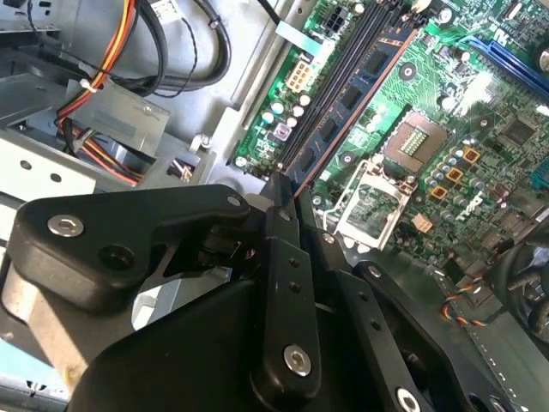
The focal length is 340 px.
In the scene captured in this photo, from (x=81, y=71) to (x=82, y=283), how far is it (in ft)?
0.62

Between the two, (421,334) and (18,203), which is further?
(18,203)

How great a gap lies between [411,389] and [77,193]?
12.1cm

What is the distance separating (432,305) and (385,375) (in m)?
0.24

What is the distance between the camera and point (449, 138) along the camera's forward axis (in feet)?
0.87

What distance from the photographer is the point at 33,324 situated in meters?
0.07

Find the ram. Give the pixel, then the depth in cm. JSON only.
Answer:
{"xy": [347, 98], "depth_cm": 14.9}

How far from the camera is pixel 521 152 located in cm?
27.1

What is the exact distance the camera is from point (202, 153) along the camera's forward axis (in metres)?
0.27

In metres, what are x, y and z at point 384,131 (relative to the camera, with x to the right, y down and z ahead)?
(0.086, -0.057, 0.262)

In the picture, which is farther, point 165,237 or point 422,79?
point 422,79

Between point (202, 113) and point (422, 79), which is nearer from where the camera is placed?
point (422, 79)

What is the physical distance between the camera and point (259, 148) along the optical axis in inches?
10.53

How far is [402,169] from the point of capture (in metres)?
0.28

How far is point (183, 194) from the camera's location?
10.0 centimetres

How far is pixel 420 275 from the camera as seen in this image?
0.32 metres

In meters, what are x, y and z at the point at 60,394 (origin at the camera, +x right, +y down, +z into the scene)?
(-0.110, 0.097, 0.173)

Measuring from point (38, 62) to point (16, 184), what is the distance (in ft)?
0.40
